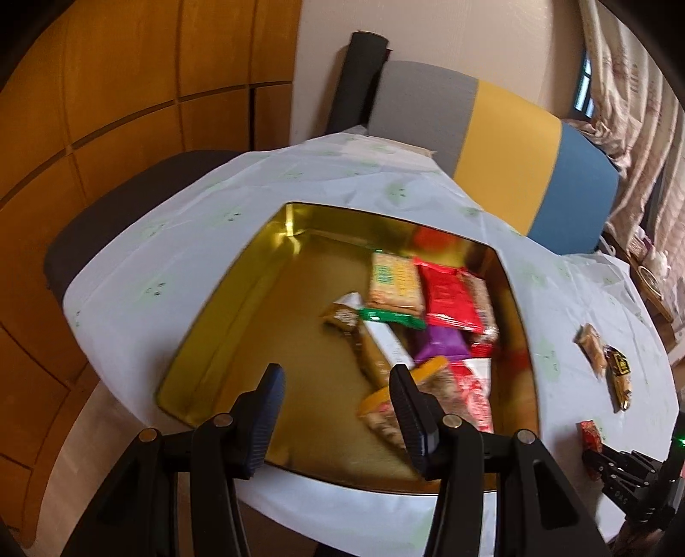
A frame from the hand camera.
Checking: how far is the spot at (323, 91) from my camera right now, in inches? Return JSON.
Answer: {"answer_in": 41.2}
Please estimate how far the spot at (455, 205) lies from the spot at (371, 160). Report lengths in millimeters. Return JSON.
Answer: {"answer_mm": 254}
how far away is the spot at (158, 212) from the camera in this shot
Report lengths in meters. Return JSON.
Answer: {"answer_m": 0.367}
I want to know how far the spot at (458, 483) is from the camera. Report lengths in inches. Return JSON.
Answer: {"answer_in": 1.9}
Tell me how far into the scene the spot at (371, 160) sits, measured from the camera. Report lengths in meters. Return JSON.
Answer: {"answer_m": 0.585}
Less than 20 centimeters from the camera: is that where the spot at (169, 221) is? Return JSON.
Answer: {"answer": false}
